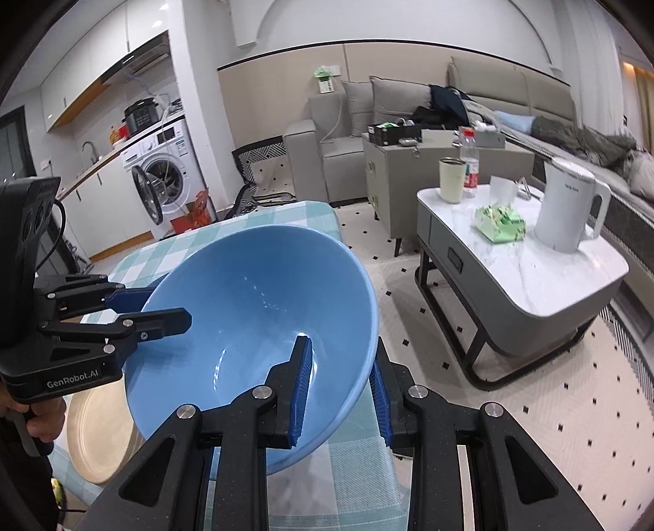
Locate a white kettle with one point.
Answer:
(571, 215)

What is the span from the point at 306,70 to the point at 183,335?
2169mm

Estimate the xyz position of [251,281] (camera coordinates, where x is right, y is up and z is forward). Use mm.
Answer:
(-61, -12, 198)

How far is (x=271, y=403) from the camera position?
7.1cm

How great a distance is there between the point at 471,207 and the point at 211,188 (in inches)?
64.92

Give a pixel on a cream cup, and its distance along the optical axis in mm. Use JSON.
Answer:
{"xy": [450, 180], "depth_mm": 656}

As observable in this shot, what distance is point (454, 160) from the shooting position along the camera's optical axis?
0.66 m

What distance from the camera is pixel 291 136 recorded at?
4.152 feet

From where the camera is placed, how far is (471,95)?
1.57 m

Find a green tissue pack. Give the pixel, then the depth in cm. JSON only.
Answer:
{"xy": [500, 223], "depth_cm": 50.6}

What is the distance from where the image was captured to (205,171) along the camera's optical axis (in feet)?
5.14

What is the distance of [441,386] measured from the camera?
610 millimetres

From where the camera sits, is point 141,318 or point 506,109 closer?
point 141,318

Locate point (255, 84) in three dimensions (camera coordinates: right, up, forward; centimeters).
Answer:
(-60.0, 149.4, 164.1)

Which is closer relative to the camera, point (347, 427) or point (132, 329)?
point (132, 329)

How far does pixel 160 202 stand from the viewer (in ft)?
4.75

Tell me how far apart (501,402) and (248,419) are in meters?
0.77

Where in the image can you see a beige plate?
[97,435]

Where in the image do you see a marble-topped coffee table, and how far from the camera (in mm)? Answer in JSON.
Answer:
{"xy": [533, 265], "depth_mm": 438}

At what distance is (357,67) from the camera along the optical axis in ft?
5.25

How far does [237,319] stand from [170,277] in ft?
0.21

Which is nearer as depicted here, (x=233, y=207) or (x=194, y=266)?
(x=194, y=266)
